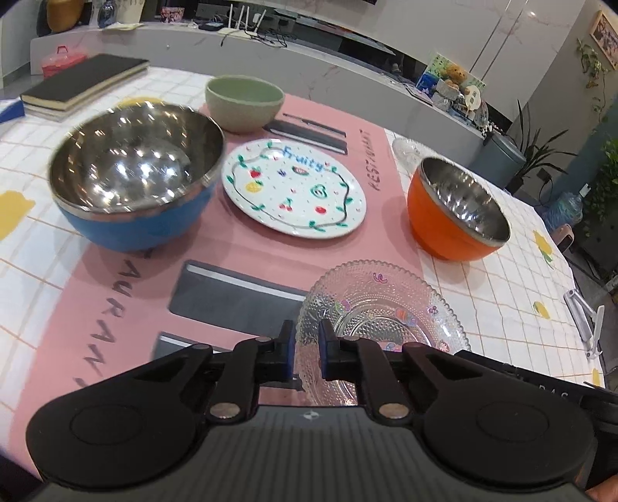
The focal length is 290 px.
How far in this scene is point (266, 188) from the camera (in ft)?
0.872

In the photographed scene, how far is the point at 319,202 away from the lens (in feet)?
0.911

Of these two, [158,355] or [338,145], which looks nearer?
[158,355]

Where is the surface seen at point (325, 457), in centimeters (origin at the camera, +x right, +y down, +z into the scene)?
(0.3, 3.8, 4.6)

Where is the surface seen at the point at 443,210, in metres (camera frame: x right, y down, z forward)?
(0.120, -0.043, 0.237)

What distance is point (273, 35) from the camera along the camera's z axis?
1.213 meters

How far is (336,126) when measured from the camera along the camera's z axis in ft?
1.378

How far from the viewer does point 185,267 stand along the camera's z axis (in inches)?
7.65

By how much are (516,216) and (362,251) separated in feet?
1.501

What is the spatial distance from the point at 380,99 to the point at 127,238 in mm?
1491

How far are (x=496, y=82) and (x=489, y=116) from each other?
10.27 inches

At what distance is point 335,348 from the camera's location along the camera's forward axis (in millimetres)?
107

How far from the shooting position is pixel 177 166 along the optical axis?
190mm

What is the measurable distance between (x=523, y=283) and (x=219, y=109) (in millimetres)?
475

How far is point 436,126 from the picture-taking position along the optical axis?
136.6 centimetres

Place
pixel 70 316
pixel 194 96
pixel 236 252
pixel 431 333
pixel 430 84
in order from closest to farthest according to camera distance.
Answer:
pixel 70 316
pixel 431 333
pixel 236 252
pixel 194 96
pixel 430 84

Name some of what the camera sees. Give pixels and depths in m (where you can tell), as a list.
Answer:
- white plate (293, 187): 0.279 m
- white checked tablecloth (513, 285): 0.332 m
- blue bowl (135, 181): 0.180 m
- green bowl (243, 102): 0.268 m
- pink placemat (247, 247): 0.224 m
- clear glass plate (380, 309)

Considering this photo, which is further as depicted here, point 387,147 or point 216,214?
point 387,147
